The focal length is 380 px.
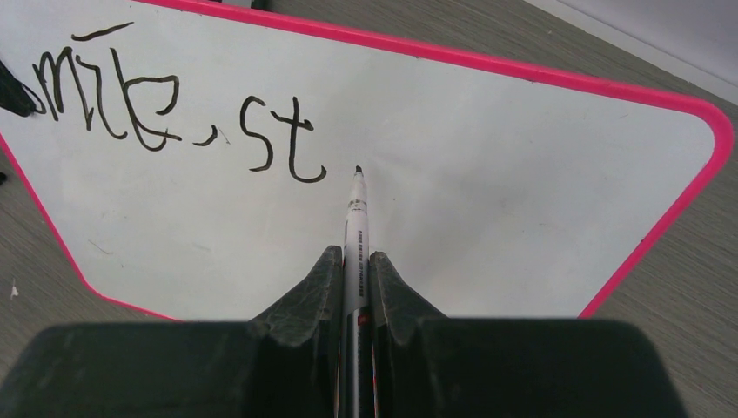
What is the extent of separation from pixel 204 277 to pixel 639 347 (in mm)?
316

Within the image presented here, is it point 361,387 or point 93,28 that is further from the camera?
point 93,28

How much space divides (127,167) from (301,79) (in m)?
0.147

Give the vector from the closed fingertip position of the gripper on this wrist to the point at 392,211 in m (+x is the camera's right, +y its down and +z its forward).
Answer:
(0.020, -0.020, 0.069)

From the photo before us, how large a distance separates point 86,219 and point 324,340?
0.302 m

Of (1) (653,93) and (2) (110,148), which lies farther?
(2) (110,148)

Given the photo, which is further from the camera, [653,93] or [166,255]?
[166,255]

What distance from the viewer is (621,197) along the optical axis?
0.184 metres

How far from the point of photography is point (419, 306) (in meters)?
0.089

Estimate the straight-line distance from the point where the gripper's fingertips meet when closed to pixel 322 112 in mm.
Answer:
85

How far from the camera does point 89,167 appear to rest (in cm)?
25.7

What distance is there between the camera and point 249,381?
0.037 metres

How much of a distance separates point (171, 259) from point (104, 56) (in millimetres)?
158

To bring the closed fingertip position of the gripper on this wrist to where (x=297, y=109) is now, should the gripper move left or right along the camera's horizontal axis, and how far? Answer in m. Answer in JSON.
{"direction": "left", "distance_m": 0.032}

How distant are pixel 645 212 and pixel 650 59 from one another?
0.319 m

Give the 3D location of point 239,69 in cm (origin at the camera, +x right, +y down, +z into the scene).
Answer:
(-6.3, -7.3, 18.9)

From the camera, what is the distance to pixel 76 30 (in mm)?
198

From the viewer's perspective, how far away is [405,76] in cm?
17.4

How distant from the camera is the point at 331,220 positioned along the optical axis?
23.6 centimetres

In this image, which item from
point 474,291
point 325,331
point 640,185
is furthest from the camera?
point 474,291

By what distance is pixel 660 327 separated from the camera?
36.0 cm

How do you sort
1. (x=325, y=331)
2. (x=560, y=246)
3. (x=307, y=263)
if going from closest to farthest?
(x=325, y=331) → (x=560, y=246) → (x=307, y=263)

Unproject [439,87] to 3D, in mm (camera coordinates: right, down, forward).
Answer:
(34, -58, 173)

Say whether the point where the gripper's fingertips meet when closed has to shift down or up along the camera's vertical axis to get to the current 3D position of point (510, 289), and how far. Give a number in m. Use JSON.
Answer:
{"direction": "down", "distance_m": 0.029}

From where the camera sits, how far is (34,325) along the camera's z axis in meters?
0.420

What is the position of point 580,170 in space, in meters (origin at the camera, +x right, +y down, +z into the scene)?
(0.104, -0.021, 0.181)

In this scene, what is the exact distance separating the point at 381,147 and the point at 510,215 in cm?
7.9
